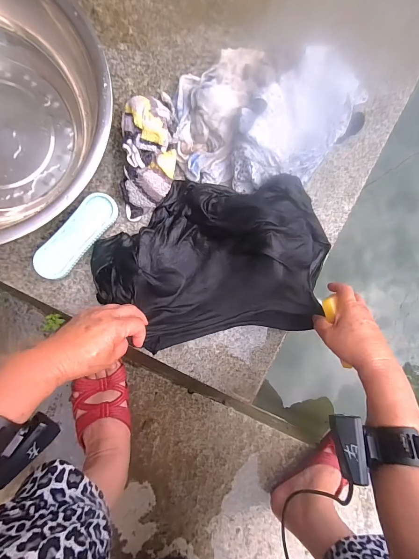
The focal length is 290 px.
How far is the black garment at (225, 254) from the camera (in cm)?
46.6
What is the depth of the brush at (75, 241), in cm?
45.0
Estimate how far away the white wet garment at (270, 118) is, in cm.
47.3
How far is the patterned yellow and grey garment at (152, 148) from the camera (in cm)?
44.9
